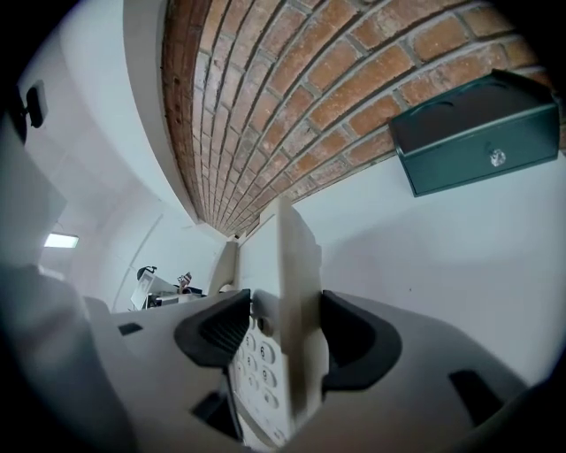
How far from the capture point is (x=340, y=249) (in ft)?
0.84

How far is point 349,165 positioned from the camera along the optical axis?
303 millimetres

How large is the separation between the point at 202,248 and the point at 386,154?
292.5 cm

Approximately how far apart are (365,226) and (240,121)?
43.0cm

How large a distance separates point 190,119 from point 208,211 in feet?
4.06

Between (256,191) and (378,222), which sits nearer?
(378,222)

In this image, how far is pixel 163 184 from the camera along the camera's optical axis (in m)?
0.86

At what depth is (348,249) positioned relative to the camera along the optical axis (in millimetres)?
239

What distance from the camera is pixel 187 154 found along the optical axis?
607 mm

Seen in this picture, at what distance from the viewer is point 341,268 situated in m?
0.23

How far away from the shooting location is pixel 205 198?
3.675ft

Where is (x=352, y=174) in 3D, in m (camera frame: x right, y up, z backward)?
(0.178, 0.136, -0.318)

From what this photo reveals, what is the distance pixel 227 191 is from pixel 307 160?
59.1 cm

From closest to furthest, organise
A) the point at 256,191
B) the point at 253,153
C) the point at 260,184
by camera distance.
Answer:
the point at 253,153 < the point at 260,184 < the point at 256,191

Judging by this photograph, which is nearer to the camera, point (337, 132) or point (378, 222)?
point (378, 222)

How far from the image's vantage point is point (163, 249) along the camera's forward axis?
2.08 metres

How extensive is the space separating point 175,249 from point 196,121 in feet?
8.84

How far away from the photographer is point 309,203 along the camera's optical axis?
43.8 centimetres

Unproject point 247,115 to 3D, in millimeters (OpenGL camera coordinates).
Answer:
(-103, 305, -300)

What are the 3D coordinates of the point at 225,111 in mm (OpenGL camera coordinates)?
(-174, 342, -306)

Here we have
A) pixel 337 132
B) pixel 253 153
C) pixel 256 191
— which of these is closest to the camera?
pixel 337 132

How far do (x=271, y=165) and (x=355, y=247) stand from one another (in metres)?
0.37

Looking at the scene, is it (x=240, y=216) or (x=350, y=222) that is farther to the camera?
(x=240, y=216)
